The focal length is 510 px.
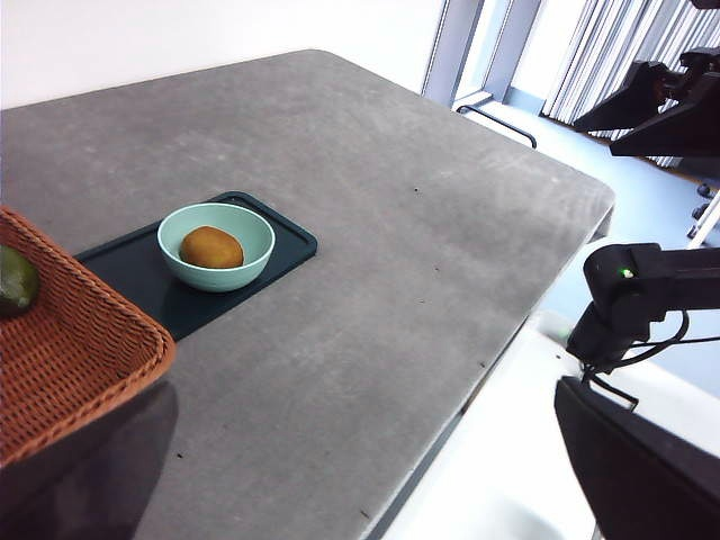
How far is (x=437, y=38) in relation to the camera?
1.968 meters

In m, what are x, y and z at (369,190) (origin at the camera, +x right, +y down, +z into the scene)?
(0.002, -0.126, 0.799)

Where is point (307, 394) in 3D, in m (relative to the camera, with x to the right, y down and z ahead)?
(-0.058, 0.118, 0.489)

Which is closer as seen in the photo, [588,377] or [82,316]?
[82,316]

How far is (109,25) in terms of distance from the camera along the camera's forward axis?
0.823m

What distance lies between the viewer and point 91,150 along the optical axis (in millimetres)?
724

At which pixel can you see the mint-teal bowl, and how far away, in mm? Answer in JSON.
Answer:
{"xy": [218, 278], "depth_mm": 522}

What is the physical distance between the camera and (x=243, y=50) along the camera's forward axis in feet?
3.556

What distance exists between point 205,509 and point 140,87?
2.512 feet

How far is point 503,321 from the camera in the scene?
2.066 feet

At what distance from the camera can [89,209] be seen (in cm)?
62.9

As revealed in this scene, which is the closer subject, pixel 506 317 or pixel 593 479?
pixel 593 479

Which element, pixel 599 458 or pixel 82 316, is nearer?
pixel 599 458

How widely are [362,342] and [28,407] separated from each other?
305 mm

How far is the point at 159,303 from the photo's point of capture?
0.536 metres

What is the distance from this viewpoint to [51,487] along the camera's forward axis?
8.0cm

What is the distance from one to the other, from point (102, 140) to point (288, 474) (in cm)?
58.1

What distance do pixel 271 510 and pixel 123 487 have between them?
0.337m
